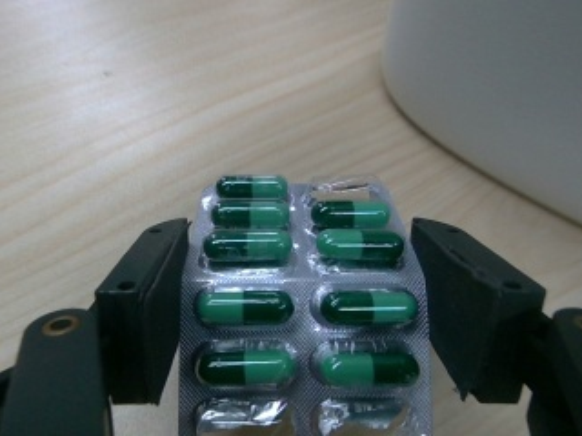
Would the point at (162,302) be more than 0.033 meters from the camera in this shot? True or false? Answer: true
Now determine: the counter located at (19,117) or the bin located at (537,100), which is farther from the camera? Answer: the counter
